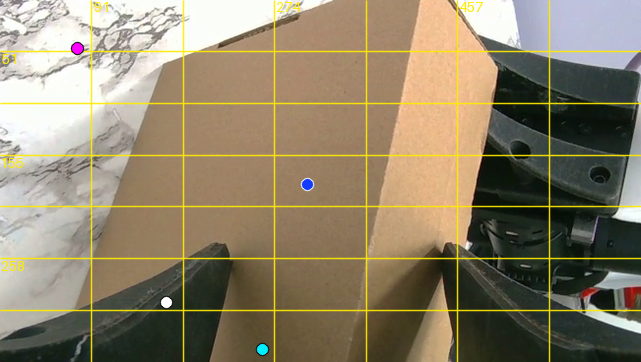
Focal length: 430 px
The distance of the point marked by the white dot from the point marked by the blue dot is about 5.6 centimetres.
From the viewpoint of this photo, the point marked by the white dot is 10.0 centimetres away.
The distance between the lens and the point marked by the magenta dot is 23.2 centimetres.
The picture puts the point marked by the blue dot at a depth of 13.8 centimetres.
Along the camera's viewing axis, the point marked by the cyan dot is 12.8 centimetres out.
